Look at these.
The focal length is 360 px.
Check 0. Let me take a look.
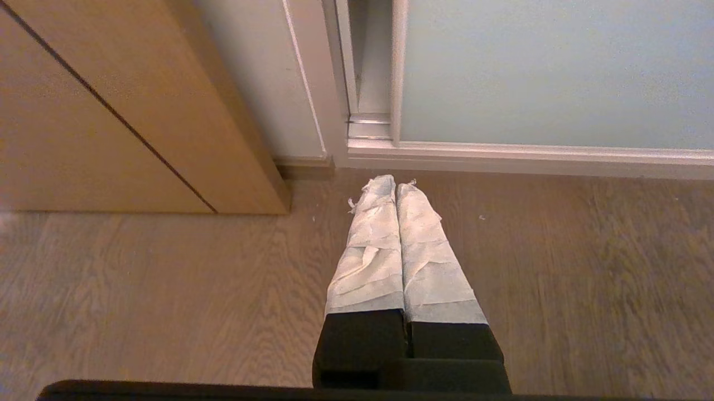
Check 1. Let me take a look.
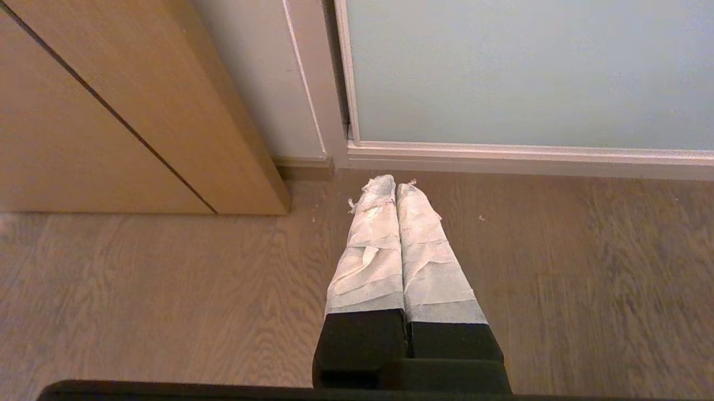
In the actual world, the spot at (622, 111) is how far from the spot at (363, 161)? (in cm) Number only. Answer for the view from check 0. 47.4
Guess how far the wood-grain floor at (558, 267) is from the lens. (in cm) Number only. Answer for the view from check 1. 68.6
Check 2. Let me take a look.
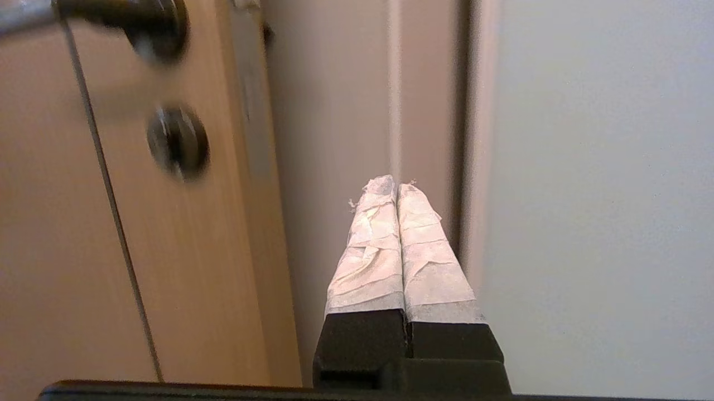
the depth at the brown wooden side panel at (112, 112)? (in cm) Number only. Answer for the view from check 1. 45.4
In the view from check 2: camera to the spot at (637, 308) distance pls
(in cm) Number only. 30.1
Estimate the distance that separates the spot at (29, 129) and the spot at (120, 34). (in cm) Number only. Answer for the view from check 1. 27.1
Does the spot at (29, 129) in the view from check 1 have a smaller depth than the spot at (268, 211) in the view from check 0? yep
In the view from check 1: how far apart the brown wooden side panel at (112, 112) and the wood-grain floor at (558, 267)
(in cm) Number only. 76.8
